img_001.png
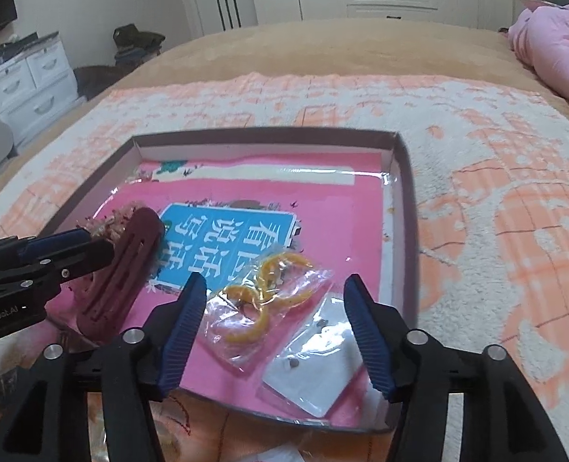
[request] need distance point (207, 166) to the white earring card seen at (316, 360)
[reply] I get 9.0 inches.
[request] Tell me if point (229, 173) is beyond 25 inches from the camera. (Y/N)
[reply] N.
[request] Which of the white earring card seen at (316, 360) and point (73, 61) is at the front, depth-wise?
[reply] That's the white earring card seen at (316, 360).
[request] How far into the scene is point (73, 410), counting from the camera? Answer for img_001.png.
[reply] Roughly 2.0 inches.
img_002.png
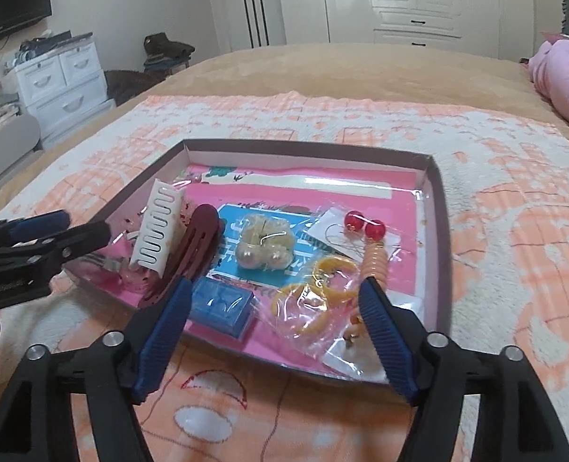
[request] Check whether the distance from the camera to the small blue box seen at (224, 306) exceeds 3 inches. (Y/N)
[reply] Y.
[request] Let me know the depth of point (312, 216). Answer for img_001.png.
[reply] It's about 8.8 inches away.
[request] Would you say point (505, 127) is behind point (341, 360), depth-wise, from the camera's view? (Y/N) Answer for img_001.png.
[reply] Y.
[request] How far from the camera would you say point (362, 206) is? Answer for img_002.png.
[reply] Maybe 10.5 inches.
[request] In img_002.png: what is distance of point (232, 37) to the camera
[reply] Roughly 109.0 inches from the viewpoint.
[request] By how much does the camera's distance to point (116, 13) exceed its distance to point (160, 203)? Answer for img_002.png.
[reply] Just about 49.0 inches.
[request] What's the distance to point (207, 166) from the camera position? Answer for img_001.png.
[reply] Roughly 11.6 inches from the viewpoint.
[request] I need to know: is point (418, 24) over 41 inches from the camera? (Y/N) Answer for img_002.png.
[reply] Y.
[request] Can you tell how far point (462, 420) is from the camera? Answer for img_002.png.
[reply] The camera is 4.6 inches from point (462, 420).
